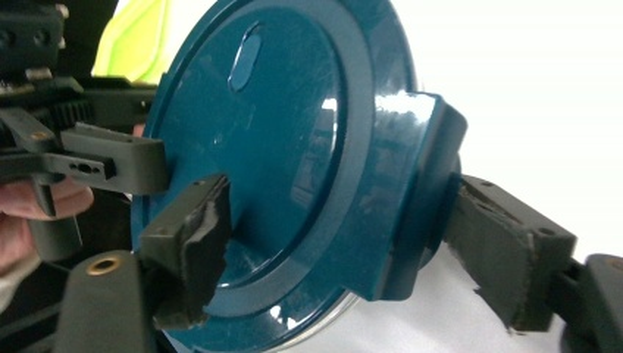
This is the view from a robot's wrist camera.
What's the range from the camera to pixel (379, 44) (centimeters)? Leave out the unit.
8.7
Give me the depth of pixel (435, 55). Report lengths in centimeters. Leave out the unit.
15.2
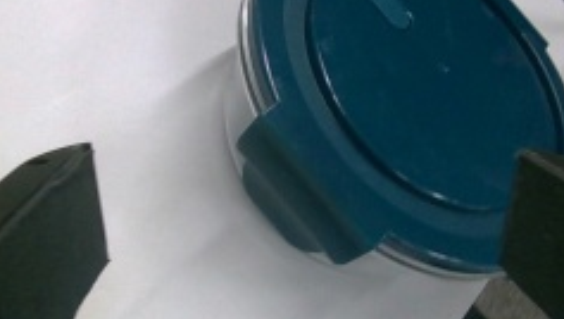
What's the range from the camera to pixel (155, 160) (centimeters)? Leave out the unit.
20.3
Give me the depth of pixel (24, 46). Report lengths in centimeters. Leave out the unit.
19.8
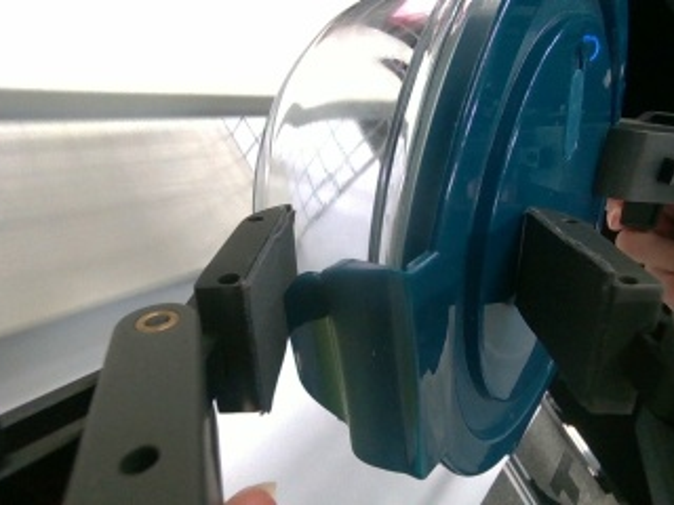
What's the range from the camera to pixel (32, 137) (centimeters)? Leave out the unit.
33.6
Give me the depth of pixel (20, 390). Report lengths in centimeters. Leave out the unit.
27.4
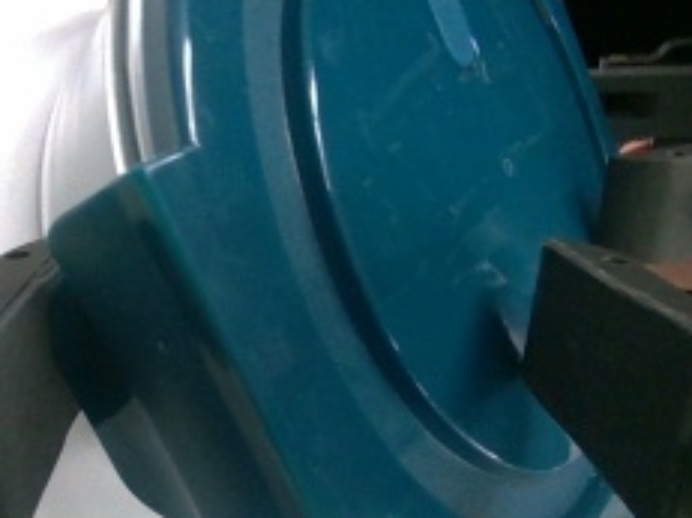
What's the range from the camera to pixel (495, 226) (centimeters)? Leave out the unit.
11.1
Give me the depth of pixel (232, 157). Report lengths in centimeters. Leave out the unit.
6.8
